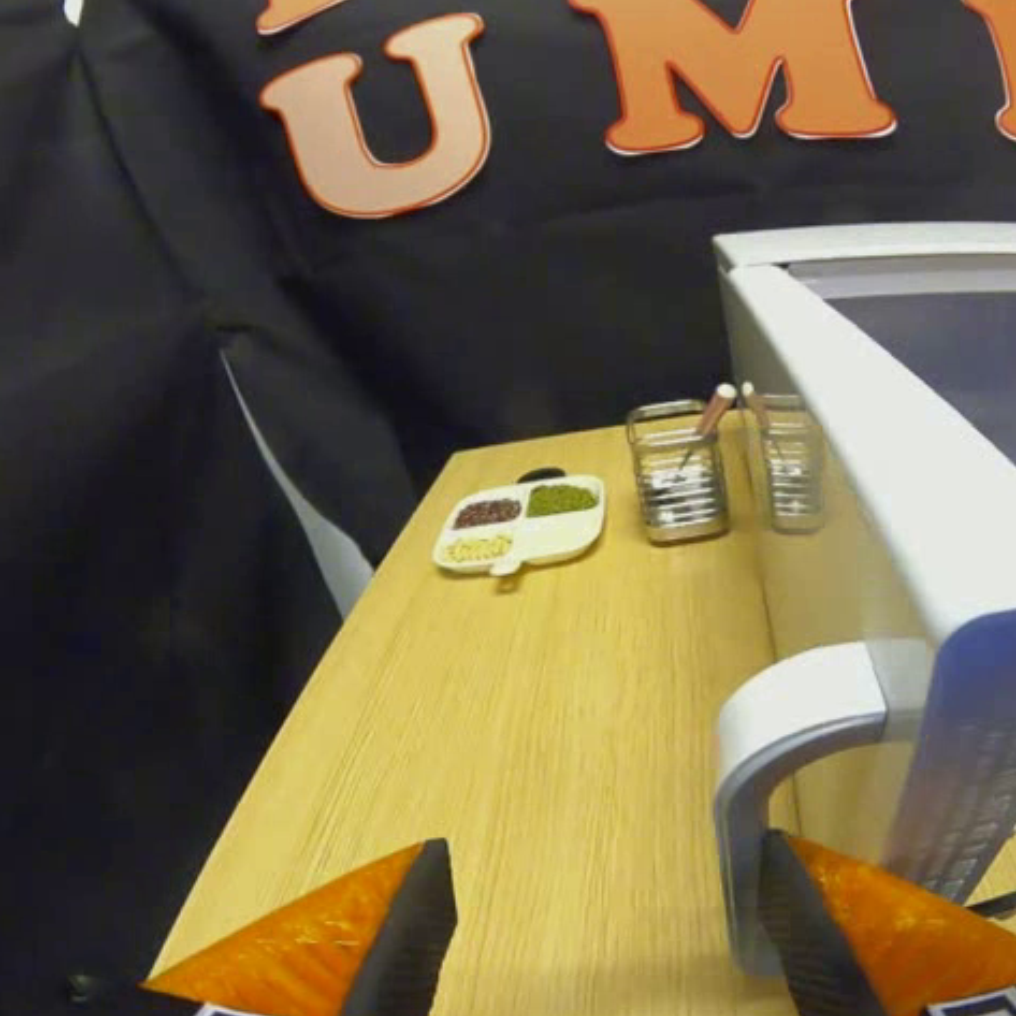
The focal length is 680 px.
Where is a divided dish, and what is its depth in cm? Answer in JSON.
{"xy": [525, 527], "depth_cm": 65.1}
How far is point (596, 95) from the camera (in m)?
0.653
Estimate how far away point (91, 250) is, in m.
0.620
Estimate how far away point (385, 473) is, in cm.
111.1
